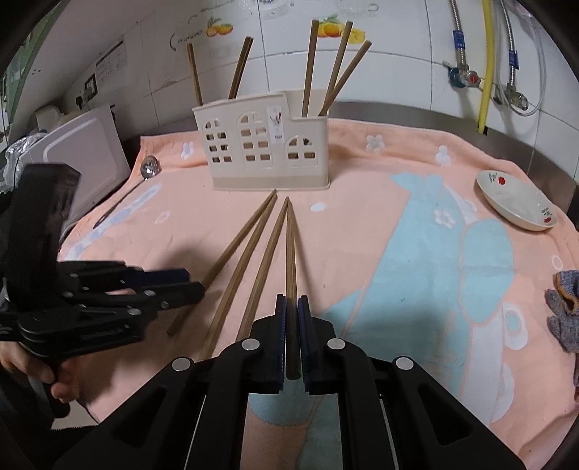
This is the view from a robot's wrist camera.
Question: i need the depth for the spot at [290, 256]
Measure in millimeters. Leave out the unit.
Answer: 210

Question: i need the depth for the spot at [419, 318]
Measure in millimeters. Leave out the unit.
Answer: 151

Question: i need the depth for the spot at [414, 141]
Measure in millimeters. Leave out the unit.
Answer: 341

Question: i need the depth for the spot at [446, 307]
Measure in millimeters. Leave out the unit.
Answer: 151

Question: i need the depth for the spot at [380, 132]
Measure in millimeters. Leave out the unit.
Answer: 356

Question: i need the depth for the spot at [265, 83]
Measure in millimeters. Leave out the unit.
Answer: 367

